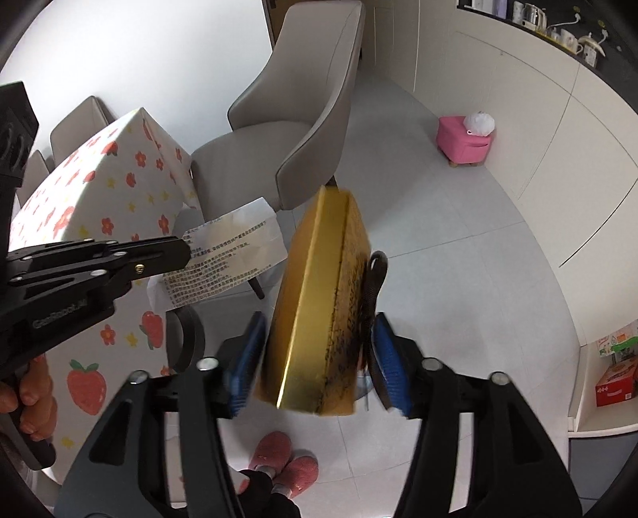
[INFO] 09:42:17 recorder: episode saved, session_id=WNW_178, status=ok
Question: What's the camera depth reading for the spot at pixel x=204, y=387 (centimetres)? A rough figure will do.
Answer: About 6cm.

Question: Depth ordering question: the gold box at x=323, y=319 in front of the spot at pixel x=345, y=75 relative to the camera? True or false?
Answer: True.

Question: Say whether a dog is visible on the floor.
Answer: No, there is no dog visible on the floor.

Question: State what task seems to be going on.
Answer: Gripping and moving a box

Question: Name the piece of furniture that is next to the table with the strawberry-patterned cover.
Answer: A grey chair

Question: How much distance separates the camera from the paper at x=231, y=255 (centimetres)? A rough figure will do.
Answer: About 14cm.

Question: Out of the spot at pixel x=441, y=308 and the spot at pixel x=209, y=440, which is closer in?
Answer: The spot at pixel x=209, y=440.

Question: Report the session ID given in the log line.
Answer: The session ID is WNW_178.

